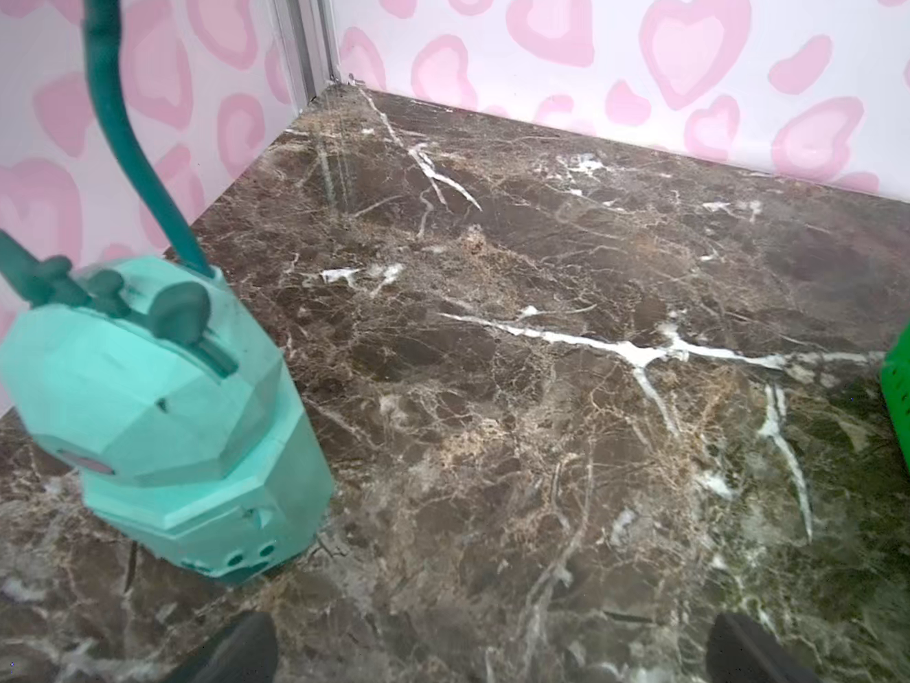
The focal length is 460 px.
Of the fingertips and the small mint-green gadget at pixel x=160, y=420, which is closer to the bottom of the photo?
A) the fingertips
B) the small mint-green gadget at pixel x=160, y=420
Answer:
A)
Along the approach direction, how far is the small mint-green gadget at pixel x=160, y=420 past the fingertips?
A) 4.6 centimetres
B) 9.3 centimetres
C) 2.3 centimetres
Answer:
C)
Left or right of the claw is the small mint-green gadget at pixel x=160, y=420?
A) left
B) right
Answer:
A)
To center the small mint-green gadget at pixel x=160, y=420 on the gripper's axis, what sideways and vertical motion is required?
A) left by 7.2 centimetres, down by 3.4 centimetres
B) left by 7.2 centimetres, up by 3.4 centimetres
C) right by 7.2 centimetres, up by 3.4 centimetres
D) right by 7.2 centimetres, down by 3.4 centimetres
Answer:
B)
